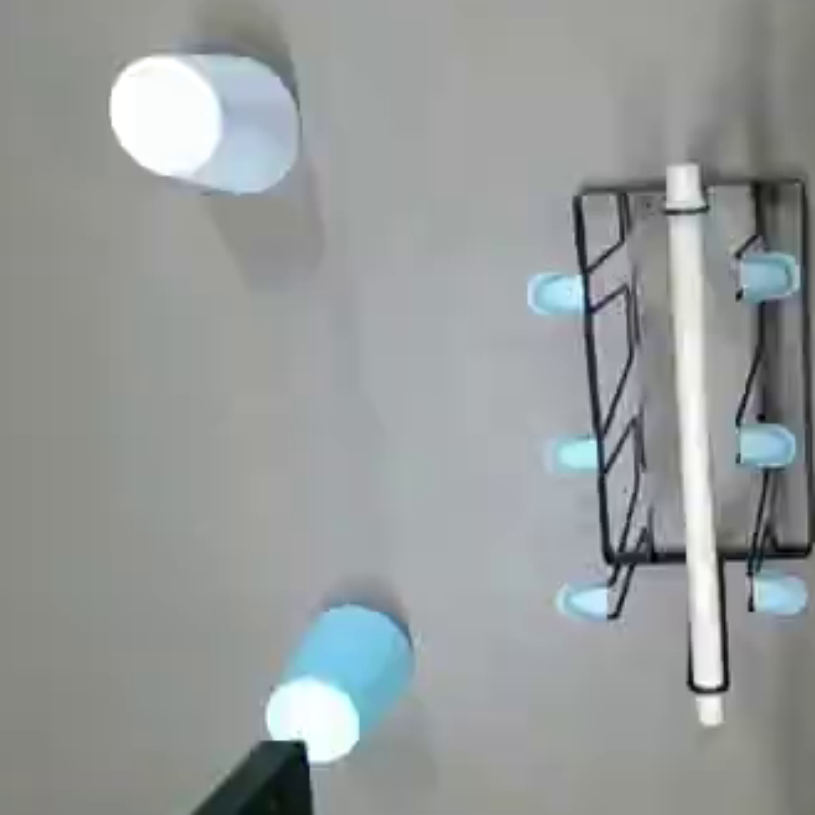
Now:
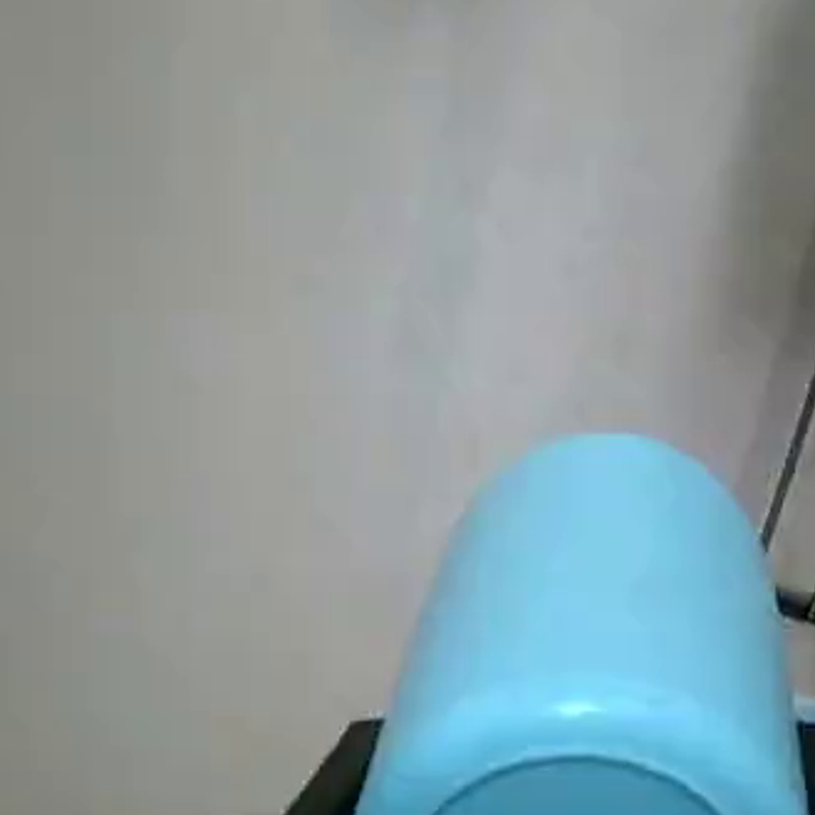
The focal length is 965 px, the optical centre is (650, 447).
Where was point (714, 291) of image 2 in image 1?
[517, 383]
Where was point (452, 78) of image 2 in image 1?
[325, 313]
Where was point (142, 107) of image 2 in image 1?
[156, 387]
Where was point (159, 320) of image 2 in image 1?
[202, 508]
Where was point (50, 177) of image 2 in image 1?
[115, 445]
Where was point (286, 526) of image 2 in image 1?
[315, 611]
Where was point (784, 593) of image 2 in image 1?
[630, 551]
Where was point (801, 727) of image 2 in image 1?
on the gripper
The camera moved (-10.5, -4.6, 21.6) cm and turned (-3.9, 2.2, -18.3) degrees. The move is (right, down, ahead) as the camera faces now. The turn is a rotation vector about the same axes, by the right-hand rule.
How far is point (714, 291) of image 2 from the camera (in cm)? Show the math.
In image 1: (517, 383)
Lens distortion: small
Corrected for the turn = (517, 383) rotated by (3.9, -2.2, 18.3) degrees = (516, 272)
Shift in x = 516 − 714 = -198 px
Pixels from centre = 516 − 650 = -134 px
Depth = (focal length × move right − pixels from centre × move ahead) / shift = (965 × (-10.5) − (-134) × 21.6) / (-198) = (-10132.5 − (-2894.4)) / (-198) = -7238.1 / (-198) = 36.6 cm
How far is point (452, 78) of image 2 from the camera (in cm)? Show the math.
In image 1: (325, 313)
Lens distortion: small
Corrected for the turn = (325, 313) rotated by (3.9, -2.2, 18.3) degrees = (350, 140)
Shift in x = 350 − 452 = -102 px
Pixels from centre = 350 − 650 = -300 px
Depth = (focal length × move right − pixels from centre × move ahead) / shift = (965 × (-10.5) − (-300) × 21.6) / (-102) = (-10132.5 − (-6480)) / (-102) = -3652.5 / (-102) = 35.8 cm
